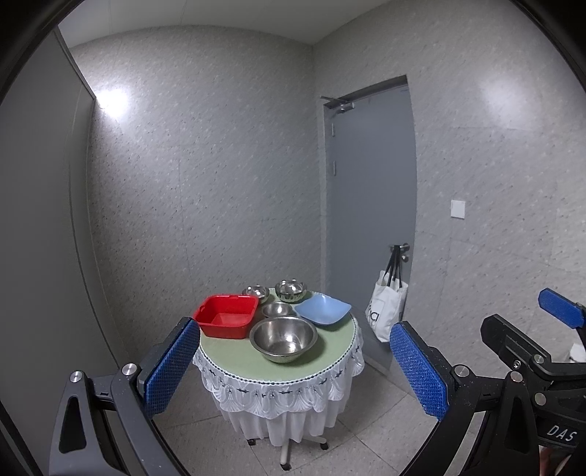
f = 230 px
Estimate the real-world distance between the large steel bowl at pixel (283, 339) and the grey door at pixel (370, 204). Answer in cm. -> 108.5 cm
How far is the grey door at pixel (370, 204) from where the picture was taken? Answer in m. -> 1.460 m
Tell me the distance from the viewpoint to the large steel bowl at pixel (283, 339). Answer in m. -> 0.772 m
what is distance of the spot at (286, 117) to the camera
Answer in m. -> 1.538 m
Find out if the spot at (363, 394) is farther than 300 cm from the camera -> no
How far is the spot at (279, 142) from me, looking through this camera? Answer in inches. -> 62.1 in
